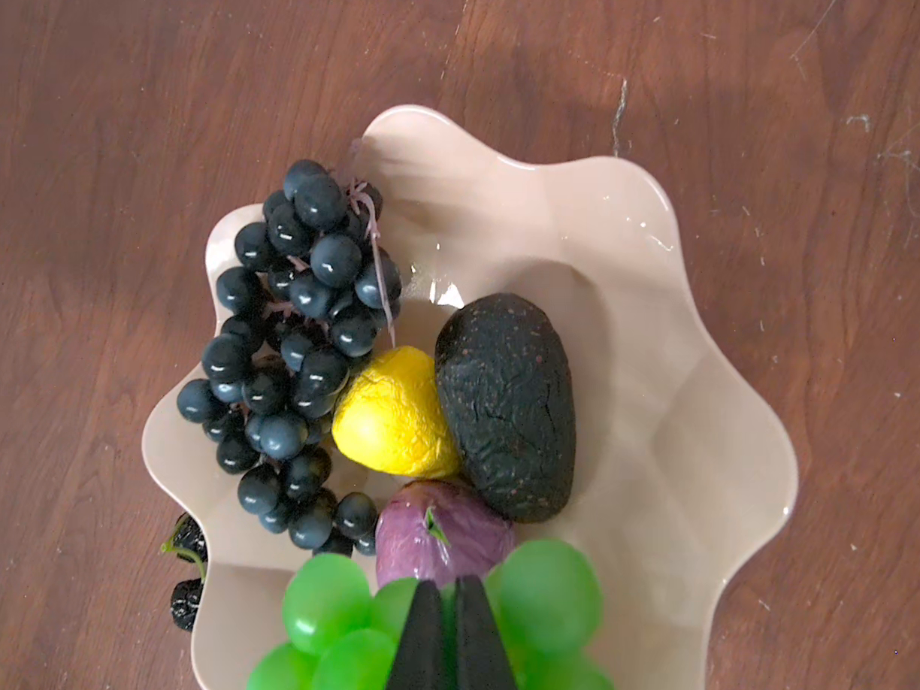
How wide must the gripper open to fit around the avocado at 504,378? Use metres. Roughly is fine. The avocado at 504,378 has a width of 0.05 m.
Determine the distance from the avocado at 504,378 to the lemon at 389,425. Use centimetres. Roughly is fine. In the real scene, the avocado at 504,378 and the lemon at 389,425 are separated by 5 cm, point to point.
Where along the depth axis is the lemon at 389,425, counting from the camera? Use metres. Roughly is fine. The lemon at 389,425 has a depth from the camera of 0.21 m.
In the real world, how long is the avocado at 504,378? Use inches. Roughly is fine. A ruler laid along the avocado at 504,378 would read about 3 in.
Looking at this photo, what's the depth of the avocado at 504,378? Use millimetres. The avocado at 504,378 lies at roughly 185 mm from the camera.
